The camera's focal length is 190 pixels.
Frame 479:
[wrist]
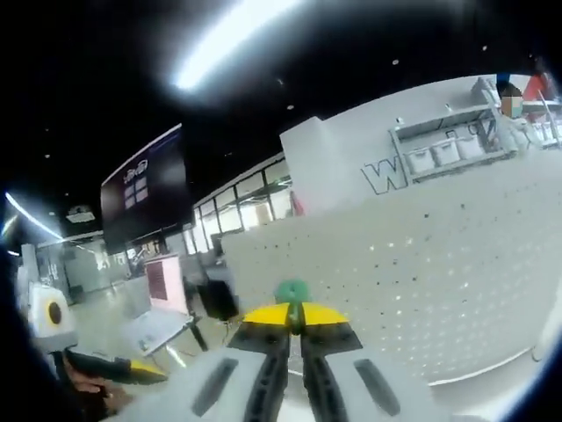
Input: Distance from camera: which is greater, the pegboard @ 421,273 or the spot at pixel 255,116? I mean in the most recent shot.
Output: I'd go with the spot at pixel 255,116.
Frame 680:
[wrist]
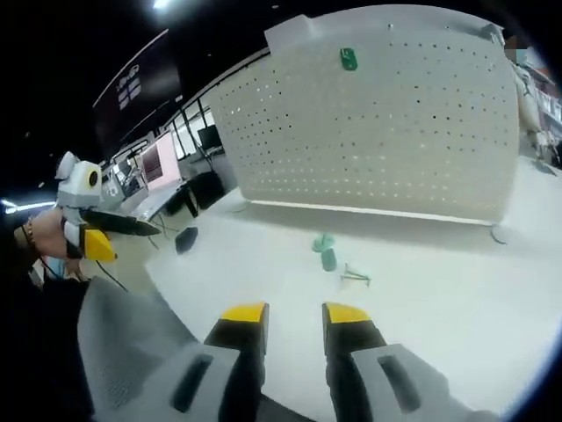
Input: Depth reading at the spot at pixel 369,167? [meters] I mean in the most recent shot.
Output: The camera is 0.33 m from the spot at pixel 369,167.
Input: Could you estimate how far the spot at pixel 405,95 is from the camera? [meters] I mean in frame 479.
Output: 1.98 m or so.
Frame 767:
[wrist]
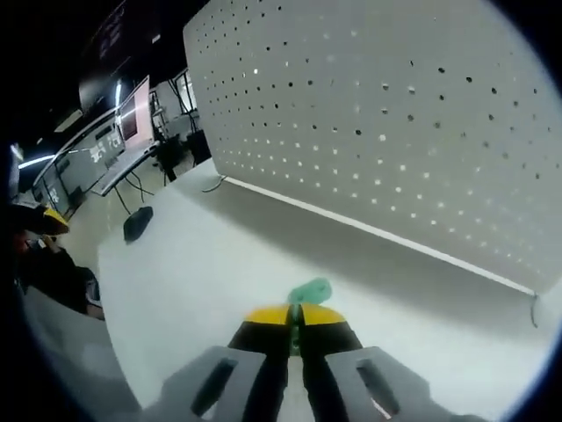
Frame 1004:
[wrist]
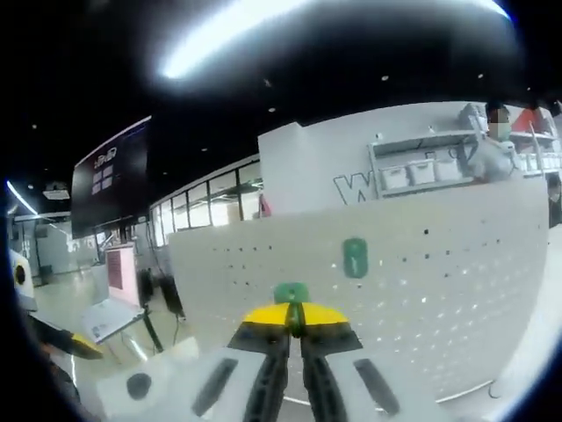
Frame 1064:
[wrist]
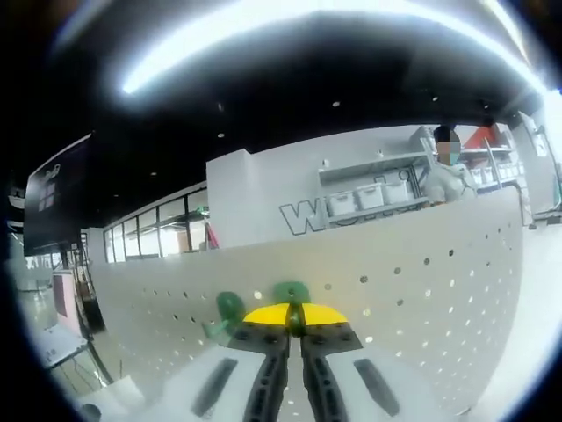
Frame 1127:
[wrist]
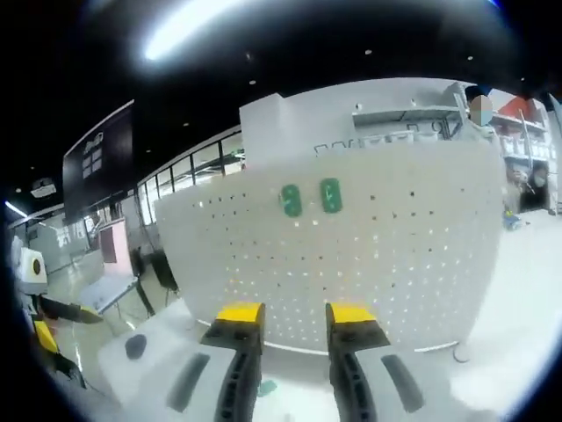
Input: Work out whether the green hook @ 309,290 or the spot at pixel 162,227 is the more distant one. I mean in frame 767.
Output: The spot at pixel 162,227 is further away.
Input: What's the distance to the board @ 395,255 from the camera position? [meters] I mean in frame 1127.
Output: It's about 0.22 m away.
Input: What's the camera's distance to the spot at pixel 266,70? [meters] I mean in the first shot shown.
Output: Close to 1.64 m.
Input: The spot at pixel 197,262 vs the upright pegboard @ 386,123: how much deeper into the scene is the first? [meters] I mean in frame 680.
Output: 0.13 m farther.
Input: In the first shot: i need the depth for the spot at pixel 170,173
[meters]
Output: Estimated at 0.49 m.
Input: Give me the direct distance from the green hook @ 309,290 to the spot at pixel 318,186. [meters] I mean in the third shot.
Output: Looks like 0.14 m.
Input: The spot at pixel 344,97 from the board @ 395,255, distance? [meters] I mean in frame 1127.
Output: The distance is about 2.89 m.
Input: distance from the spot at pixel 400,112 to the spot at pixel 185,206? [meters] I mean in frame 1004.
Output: Approximately 5.86 m.
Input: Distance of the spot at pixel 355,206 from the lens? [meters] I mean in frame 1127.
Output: Somewhere near 0.22 m.
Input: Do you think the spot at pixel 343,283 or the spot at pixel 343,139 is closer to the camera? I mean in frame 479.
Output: Pretty sure it's the spot at pixel 343,283.
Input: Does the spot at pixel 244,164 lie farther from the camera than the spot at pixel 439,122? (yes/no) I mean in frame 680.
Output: Yes.
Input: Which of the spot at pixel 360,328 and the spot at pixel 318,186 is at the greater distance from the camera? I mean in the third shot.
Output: The spot at pixel 318,186 is the more distant one.
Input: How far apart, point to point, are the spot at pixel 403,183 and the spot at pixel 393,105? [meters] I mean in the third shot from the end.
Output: roughly 1.47 m
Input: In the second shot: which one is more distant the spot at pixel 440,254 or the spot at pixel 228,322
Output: The more distant is the spot at pixel 440,254.
